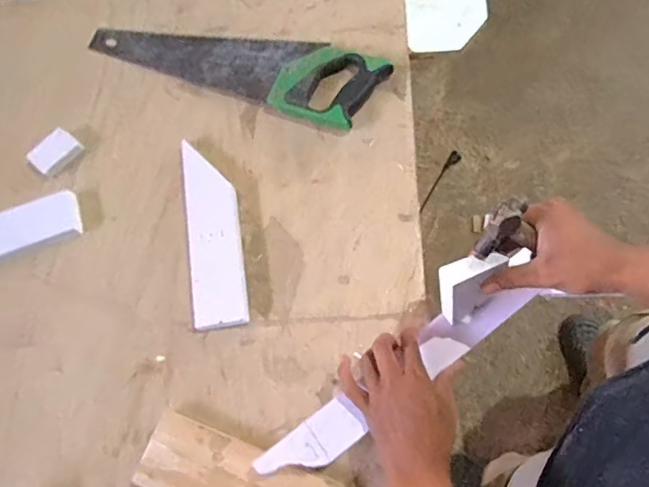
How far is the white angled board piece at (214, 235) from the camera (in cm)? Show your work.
Edge pixels: (186, 140), (200, 330)
True size ~ 24.3 cm
Size in pixels = sqrt((200 - 186)**2 + (330 - 140)**2) = 191 px
Focal length ~ 530 px
Distance from the camera = focal length * true size / size in pixels = 530 * 24.3 / 191 = 67.4 cm
